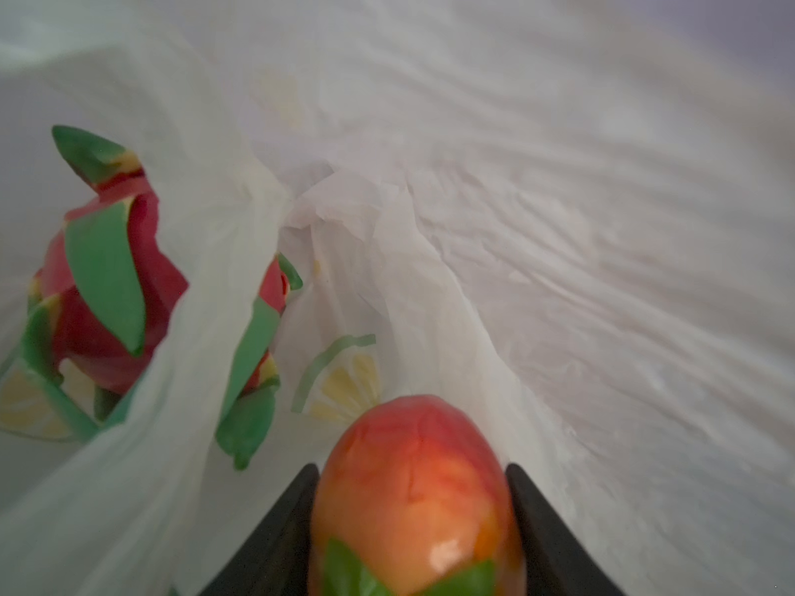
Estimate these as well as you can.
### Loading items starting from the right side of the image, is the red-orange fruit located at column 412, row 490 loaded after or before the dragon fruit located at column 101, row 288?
Before.

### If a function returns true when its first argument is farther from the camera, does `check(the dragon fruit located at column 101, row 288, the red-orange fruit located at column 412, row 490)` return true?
Yes.

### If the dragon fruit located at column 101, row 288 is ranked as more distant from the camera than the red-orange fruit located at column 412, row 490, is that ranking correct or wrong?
Correct.

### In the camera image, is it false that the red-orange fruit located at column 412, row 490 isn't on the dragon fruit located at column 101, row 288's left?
No.

